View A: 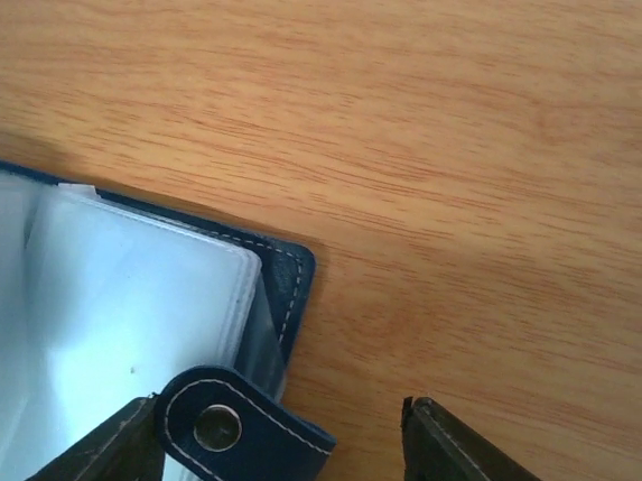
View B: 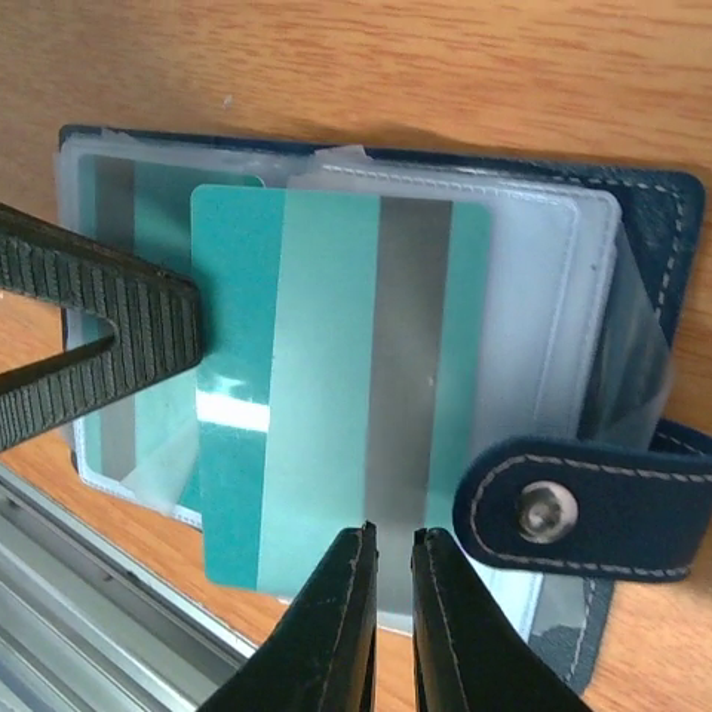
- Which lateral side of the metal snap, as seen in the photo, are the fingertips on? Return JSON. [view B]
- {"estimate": "left"}
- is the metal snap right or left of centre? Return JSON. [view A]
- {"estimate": "left"}
